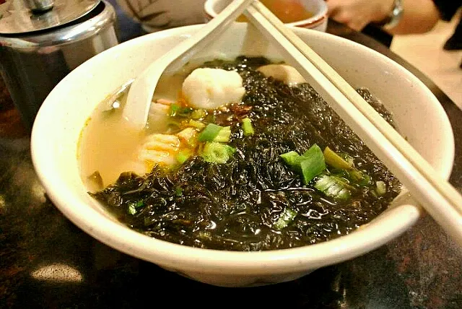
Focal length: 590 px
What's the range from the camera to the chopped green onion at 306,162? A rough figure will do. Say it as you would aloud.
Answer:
twenty-eight centimetres
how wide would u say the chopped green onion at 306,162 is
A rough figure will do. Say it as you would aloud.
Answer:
two centimetres
